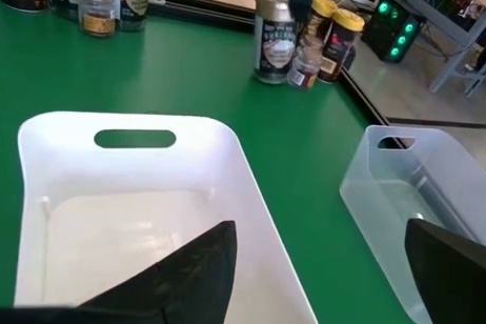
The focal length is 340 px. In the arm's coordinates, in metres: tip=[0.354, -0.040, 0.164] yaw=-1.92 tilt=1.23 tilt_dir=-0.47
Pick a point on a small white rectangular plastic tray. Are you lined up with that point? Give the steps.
Small white rectangular plastic tray: at (122, 202)
Spot straight below the gripper: below the picture
Error right in the picture ≈ -0.100 m
Error up in the picture ≈ 0.129 m
Picture right, in the arm's axes = (cos(yaw), sin(yaw)) = (cos(-1.92), sin(-1.92)) = (-0.342, -0.940)
Picture up, in the arm's axes = (-sin(yaw), cos(yaw)) = (0.940, -0.342)
Move = error right × picture right + error up × picture up = -0.100 × (-0.342, -0.940) + 0.129 × (0.940, -0.342) = (0.155, 0.050) m
New position = tip + move = (0.354, -0.040) + (0.155, 0.050) = (0.509, 0.010) m
Distance to move = √(0.155² + 0.050²) = 0.163 m
Lined up (within 0.02 m)? 0.163 ≥ 0.02, so no
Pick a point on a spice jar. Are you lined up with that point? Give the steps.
Spice jar: at (302, 76)
Spot straight below the gripper: below the picture
Error right in the picture ≈ 0.058 m
Error up in the picture ≈ 0.417 m
Picture right, in the arm's axes = (cos(yaw), sin(yaw)) = (cos(-1.92), sin(-1.92)) = (-0.342, -0.940)
Picture up, in the arm's axes = (-sin(yaw), cos(yaw)) = (0.940, -0.342)
Move = error right × picture right + error up × picture up = 0.058 × (-0.342, -0.940) + 0.417 × (0.940, -0.342) = (0.372, -0.197) m
New position = tip + move = (0.354, -0.040) + (0.372, -0.197) = (0.726, -0.237) m
Distance to move = √(0.372² + (-0.197)²) = 0.421 m
Lined up (within 0.02 m)? 0.421 ≥ 0.02, so no
